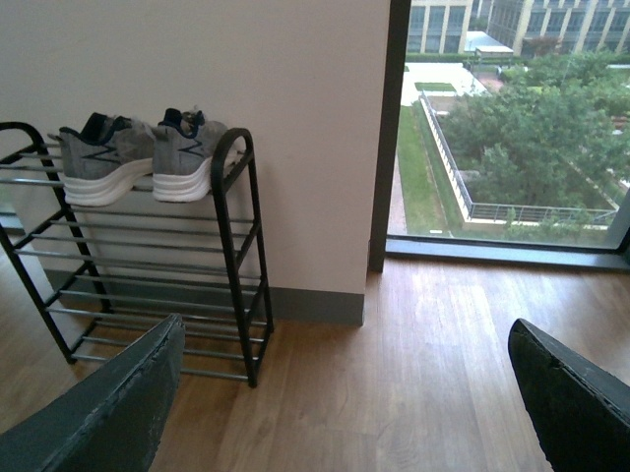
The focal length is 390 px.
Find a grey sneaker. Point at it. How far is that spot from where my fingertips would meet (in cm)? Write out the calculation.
Where the fingertips would meet: pixel (346, 328), depth ≈ 10.0 cm
Grey sneaker: pixel (105, 156), depth ≈ 60.0 cm
Ahead = object depth - fingertip depth = 60.0 - 10.0 = 50.0 cm
Right of the fingertips ≈ -33.1 cm
Down from the fingertips ≈ -15.2 cm
Straight-line distance = √(ahead² + right² + down²) = √(50.0² + (-33.1)² + (-15.2)²) = 61.9 cm
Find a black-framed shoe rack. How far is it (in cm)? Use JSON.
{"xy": [108, 300], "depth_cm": 105.4}
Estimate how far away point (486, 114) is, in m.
1.058
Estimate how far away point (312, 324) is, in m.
1.069
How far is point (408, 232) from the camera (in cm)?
128.5
